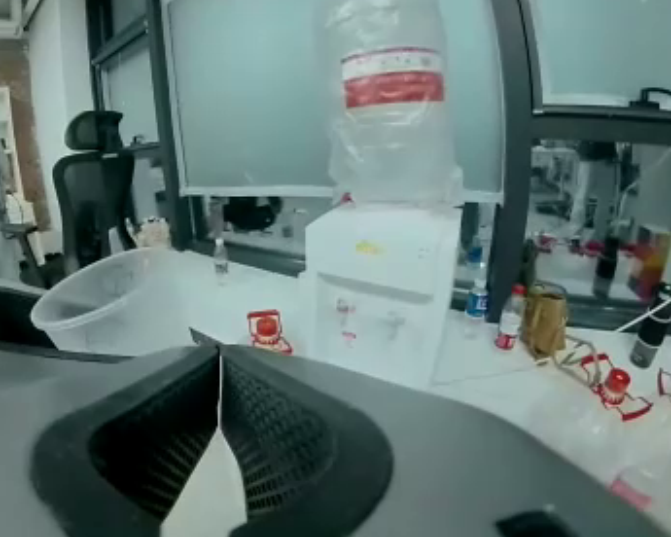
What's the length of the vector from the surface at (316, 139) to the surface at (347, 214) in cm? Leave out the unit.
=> 66.4
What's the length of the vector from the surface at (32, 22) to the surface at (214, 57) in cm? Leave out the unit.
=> 239.6
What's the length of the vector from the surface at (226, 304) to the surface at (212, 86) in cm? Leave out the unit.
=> 110.0
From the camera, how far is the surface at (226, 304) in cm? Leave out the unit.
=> 119.4
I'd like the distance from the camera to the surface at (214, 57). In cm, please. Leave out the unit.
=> 114.2
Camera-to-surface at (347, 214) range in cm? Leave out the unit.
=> 65.9
